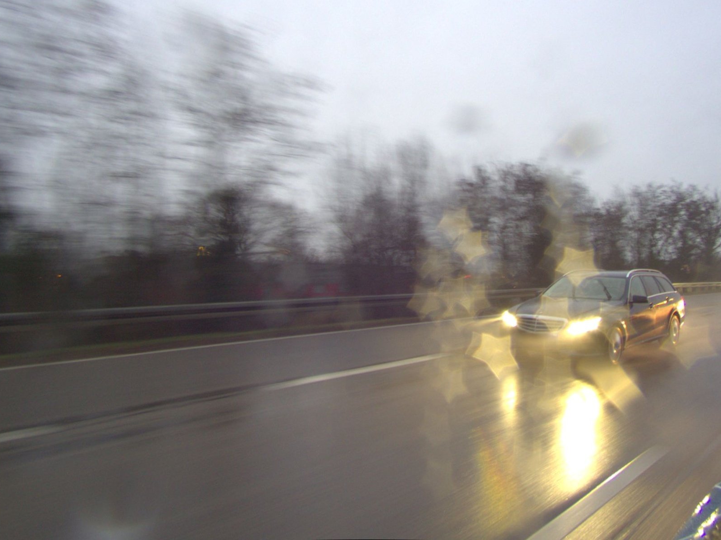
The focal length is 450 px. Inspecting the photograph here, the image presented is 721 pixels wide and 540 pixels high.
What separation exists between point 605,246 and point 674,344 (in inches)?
967

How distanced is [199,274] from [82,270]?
2978 mm

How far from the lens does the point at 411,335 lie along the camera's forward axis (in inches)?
384

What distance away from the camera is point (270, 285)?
1343 centimetres

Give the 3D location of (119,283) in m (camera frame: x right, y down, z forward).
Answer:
(-5.76, 0.31, 10.82)

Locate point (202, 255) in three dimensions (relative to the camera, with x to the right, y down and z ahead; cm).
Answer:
(-416, -36, 1185)

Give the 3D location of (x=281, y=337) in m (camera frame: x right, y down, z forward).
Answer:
(-1.67, 1.37, 9.49)

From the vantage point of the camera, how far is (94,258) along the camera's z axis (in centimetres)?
1030

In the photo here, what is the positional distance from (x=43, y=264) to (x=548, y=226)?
21.5 meters

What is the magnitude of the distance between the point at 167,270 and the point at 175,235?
96 centimetres

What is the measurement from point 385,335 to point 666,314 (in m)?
5.41

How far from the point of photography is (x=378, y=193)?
1934 centimetres

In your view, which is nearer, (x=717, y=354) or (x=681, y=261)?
(x=717, y=354)

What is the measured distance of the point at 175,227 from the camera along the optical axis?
11.4 metres

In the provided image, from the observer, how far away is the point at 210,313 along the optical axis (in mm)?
9275

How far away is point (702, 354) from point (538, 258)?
1597cm

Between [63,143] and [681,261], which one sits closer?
[63,143]

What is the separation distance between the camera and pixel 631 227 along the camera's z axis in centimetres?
3641

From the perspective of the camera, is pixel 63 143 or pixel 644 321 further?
pixel 63 143

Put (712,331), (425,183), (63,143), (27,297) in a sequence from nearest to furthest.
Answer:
(27,297), (712,331), (63,143), (425,183)

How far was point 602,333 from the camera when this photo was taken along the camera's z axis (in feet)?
21.9

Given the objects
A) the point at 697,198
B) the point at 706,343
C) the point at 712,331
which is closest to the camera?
the point at 706,343

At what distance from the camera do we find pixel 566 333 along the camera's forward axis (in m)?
6.95
